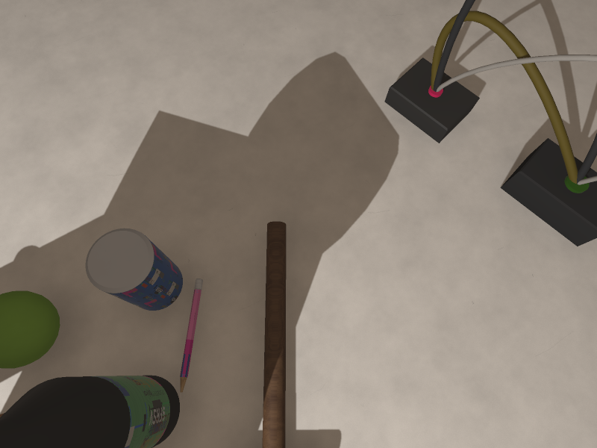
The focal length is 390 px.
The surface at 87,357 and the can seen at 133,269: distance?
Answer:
16.8 centimetres.
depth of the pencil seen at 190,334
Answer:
46.8 centimetres.
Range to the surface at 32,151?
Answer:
56.0 centimetres.
